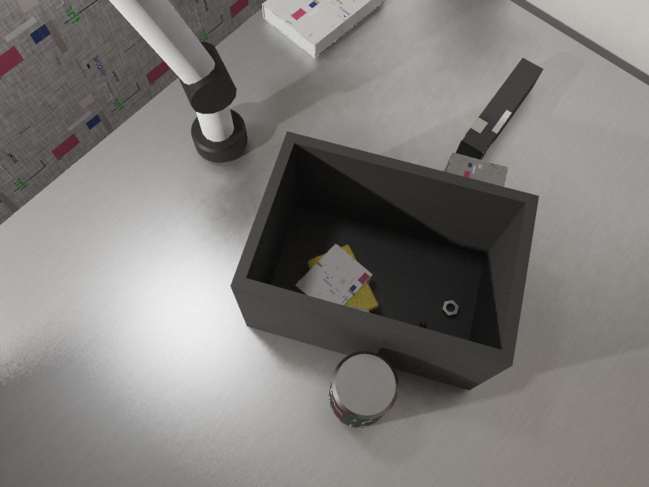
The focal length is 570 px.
Prompt: Along the viewing direction, how far away is the box located at 500,110 (inches)? Leave out the unit.
Response: 33.2

Prompt: The can located at 363,389 closer than the nut located at 453,305?
Response: yep

Prompt: What's the range from the camera to pixel 524,210 (inches)? Leave out the unit.
Response: 25.4

Prompt: Length of the straight line joining the box located at 500,110 and the nut located at 453,305 (inches)? Leave out the unit.
Response: 11.9

Prompt: depth from camera for pixel 90,67
Measure in inches. Leave out the unit.
Response: 40.8

Prompt: What's the 3D distance pixel 440,203 to pixel 524,210 (inches)? Leave out the unit.
Response: 4.0

Prompt: Tell me the distance between the camera and pixel 527,454. Measure in inches. Leave out the unit.
Response: 27.8

